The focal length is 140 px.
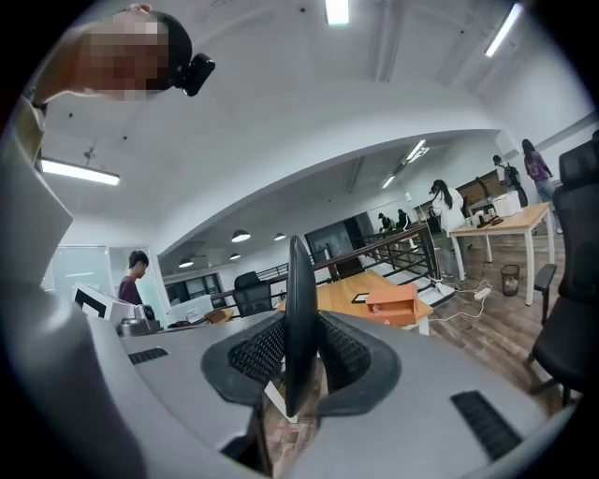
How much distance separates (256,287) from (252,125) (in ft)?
8.360

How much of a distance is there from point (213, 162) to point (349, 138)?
2.252 meters

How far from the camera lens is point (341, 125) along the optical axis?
1.750 meters

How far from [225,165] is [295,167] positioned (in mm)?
1237

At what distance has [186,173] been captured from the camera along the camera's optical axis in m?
2.161

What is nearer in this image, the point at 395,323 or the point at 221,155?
the point at 395,323

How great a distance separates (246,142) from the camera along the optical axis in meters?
1.965

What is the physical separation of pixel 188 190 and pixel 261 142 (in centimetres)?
165.8

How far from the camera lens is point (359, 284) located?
3.978 ft

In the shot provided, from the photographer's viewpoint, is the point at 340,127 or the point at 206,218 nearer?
the point at 340,127

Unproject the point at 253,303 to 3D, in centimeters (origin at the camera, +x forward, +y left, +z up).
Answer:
(166.1, 62.4, -80.4)

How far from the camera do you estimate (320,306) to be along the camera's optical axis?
3.451 feet

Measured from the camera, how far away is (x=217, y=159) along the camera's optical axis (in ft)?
6.728

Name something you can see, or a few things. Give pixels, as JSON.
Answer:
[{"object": "remote control", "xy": [299, 314]}]

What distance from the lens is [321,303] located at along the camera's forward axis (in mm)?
1109

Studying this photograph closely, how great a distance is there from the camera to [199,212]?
7.167 feet

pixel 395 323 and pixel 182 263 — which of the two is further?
pixel 182 263

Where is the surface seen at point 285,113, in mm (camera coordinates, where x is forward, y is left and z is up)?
(1857, 269, 2077)
